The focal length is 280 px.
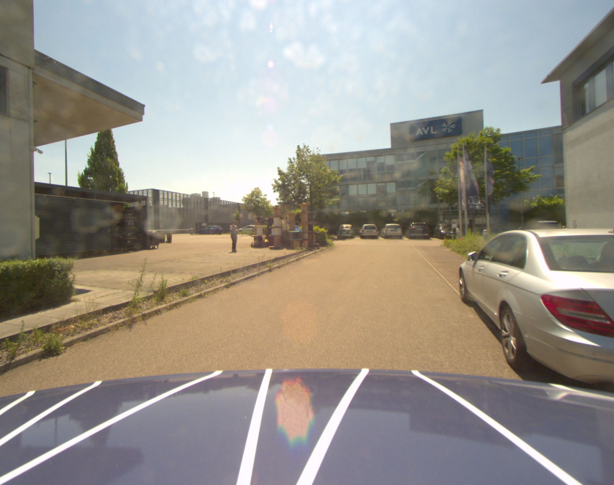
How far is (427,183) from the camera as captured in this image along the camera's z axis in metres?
37.8

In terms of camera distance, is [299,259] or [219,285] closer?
[219,285]

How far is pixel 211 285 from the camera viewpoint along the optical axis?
742 centimetres

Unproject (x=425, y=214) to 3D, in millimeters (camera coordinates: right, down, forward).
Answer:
(13079, -3204, 34192)

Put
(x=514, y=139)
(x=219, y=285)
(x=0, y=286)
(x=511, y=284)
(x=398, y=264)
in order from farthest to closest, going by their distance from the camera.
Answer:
(x=514, y=139) > (x=398, y=264) > (x=219, y=285) > (x=0, y=286) > (x=511, y=284)

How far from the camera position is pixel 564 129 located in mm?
16097

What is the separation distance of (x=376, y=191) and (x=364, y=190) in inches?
60.1

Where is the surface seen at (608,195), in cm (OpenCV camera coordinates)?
(1195, -196, 1309)

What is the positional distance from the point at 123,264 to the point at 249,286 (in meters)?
6.97

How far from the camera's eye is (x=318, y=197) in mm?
34754

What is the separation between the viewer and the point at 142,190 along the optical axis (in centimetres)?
5215

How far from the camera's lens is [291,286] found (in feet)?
27.1

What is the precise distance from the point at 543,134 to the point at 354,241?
25.6m

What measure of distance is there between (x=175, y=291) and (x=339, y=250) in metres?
13.7

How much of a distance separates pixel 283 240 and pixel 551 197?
31402mm

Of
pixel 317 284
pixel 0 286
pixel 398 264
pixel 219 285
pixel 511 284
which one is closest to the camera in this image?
pixel 511 284

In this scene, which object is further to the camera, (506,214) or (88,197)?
(506,214)

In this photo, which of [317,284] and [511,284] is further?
[317,284]

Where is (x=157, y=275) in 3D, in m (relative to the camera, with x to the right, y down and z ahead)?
(-4.87, 1.09, 8.74)

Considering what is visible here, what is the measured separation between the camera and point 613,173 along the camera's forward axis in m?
12.7

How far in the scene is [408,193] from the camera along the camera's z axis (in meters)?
38.5

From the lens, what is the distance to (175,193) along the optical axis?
188 feet

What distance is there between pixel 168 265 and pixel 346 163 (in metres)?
32.9
